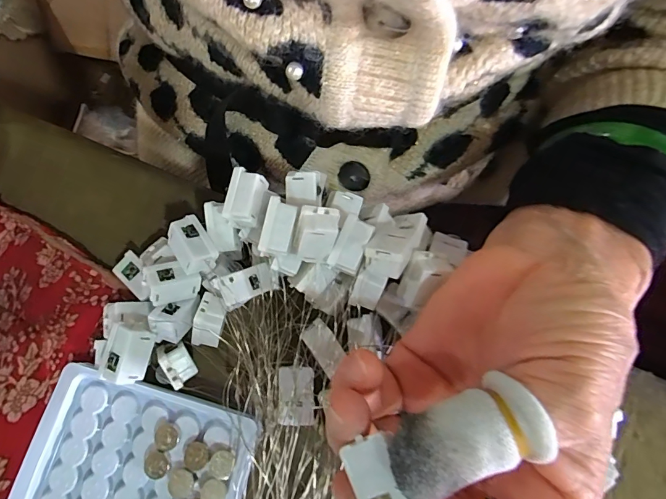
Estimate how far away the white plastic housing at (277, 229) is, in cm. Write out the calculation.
Edges: (277, 196), (262, 256)
Real size ≈ 2.8 cm
Size in the image = √((277 − 262)² + (256 − 196)²) = 62 px
Focal length ≈ 410 px
Distance = focal length × real size ÷ size in the image = 410 × 2.8 ÷ 62 = 18.5 cm
